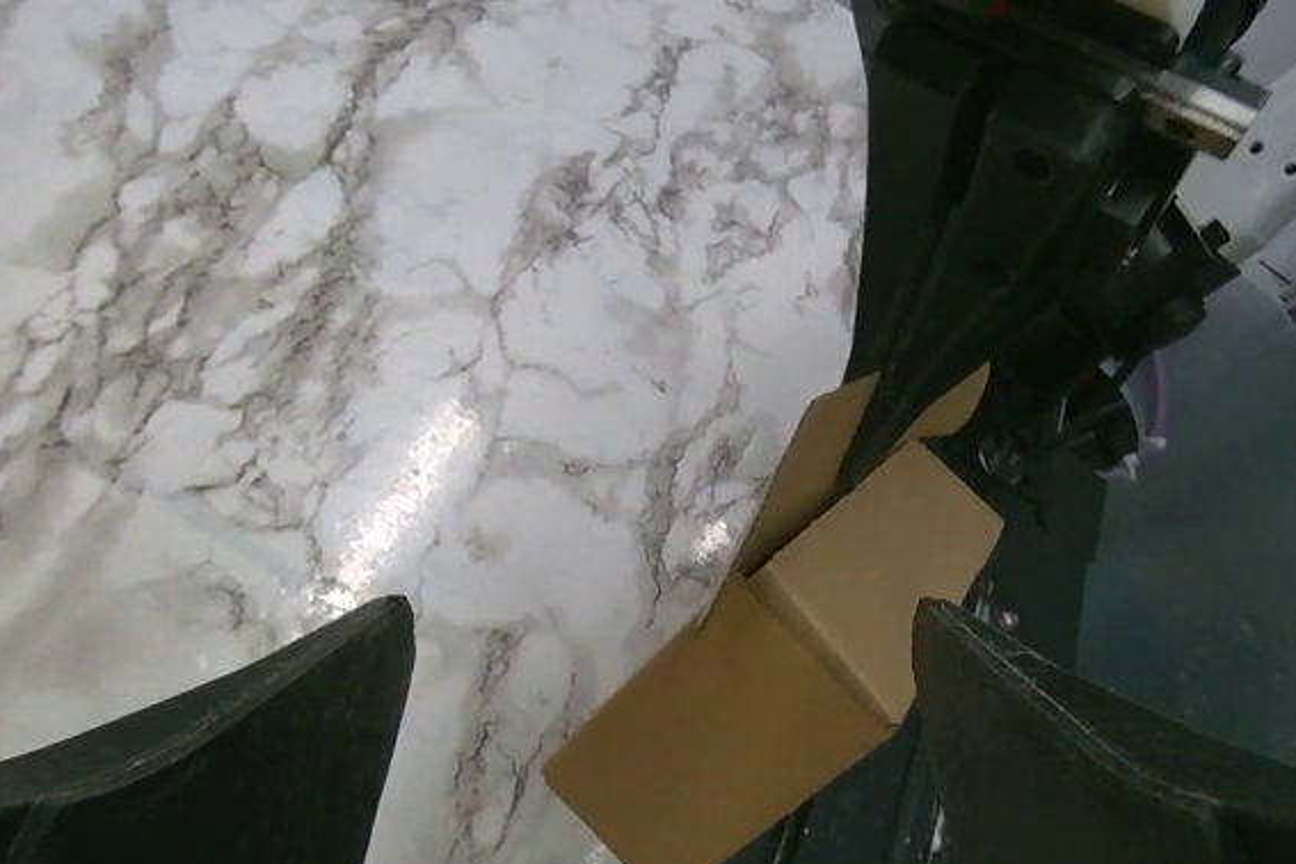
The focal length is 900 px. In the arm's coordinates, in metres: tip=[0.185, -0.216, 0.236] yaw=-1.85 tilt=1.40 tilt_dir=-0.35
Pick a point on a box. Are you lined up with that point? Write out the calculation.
Box: at (760, 705)
Where the gripper would land, going straight down: (455, 828)
Gap right in the image ≈ 0.046 m
Gap up in the image ≈ 0.006 m
Image right, in the arm's axes = (cos(yaw), sin(yaw)) = (cos(-1.85), sin(-1.85)) = (-0.276, -0.961)
Image up, in the arm's axes = (-sin(yaw), cos(yaw)) = (0.961, -0.276)
Move = gap right × image right + gap up × image up = 0.046 × (-0.276, -0.961) + 0.006 × (0.961, -0.276) = (-0.007, -0.046) m
Goal = tip + move = (0.185, -0.216) + (-0.007, -0.046) = (0.178, -0.262) m
Length of the move = √((-0.007)² + (-0.046)²) = 0.047 m
Lined up (within 0.02 m)? 0.047 ≥ 0.02, so no
